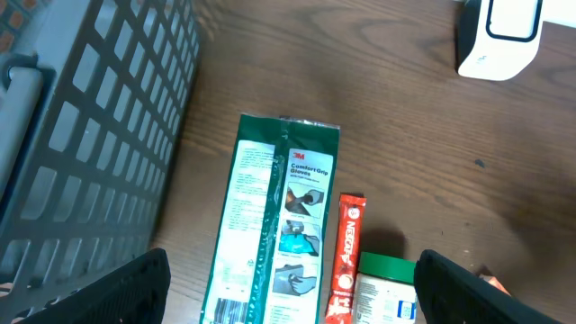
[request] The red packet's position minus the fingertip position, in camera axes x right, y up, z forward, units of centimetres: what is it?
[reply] (8.3, -2.1, 28.7)
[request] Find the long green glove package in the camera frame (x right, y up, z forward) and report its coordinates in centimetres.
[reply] (-3.1, -15.0, 34.0)
